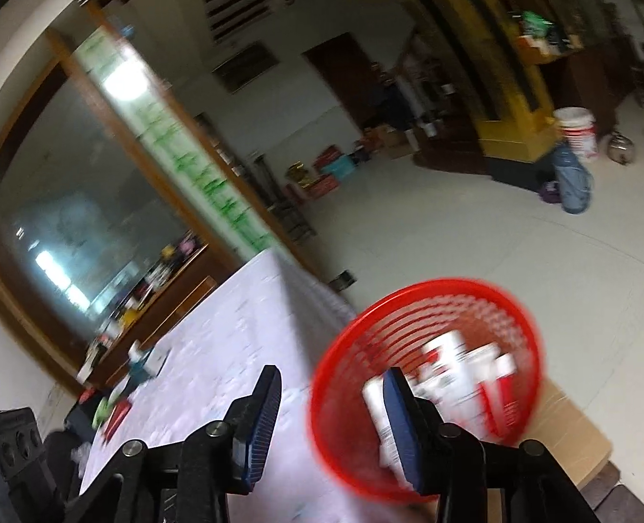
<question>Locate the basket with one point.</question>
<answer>(431,284)</answer>
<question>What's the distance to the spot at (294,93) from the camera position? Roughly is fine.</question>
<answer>The spot at (294,93) is at a depth of 162 inches.</answer>
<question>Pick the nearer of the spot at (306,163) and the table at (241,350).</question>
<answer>Between the spot at (306,163) and the table at (241,350), the one that comes first in depth is the table at (241,350).</answer>
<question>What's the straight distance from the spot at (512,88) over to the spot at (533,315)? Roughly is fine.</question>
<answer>A straight line from the spot at (512,88) to the spot at (533,315) would be 50 inches long.</answer>
